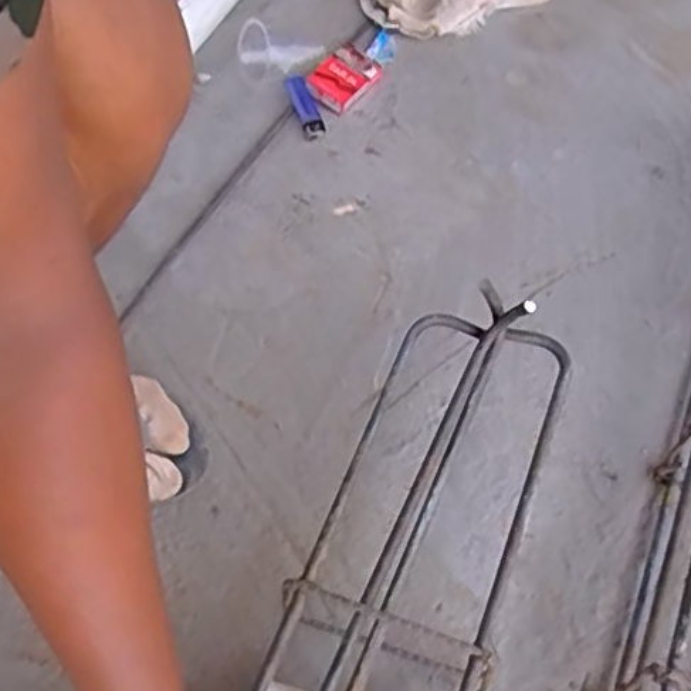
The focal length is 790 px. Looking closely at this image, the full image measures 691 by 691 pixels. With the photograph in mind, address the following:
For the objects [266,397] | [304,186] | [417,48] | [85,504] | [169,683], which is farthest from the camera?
[417,48]

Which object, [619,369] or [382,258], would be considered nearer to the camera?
[619,369]

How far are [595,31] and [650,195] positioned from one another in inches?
13.13

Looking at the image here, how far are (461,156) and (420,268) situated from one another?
0.601 feet

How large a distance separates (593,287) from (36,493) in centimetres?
66.0

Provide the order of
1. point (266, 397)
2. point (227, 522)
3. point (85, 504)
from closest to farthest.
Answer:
point (85, 504), point (227, 522), point (266, 397)

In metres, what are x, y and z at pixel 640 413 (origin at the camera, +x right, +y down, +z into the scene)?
(0.278, 0.065, 0.742)

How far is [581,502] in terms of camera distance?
69.4 centimetres

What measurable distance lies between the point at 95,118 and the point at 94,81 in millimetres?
17

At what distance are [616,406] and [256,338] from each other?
1.168 ft

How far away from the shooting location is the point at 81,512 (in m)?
0.331

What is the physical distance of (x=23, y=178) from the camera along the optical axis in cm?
28.4

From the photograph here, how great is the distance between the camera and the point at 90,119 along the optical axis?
0.354 metres

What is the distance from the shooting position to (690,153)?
973mm

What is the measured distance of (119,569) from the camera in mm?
351

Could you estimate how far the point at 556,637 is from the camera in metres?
0.620

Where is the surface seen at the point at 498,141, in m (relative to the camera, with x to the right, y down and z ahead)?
(0.185, -0.244, 0.987)

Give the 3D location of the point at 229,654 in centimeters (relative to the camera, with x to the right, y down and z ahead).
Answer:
(-9.3, 24.8, 61.0)

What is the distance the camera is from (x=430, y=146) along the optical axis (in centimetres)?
96.6

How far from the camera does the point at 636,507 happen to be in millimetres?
686

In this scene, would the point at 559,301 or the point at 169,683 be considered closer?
the point at 169,683

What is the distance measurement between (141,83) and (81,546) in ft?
0.672

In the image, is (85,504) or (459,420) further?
(459,420)
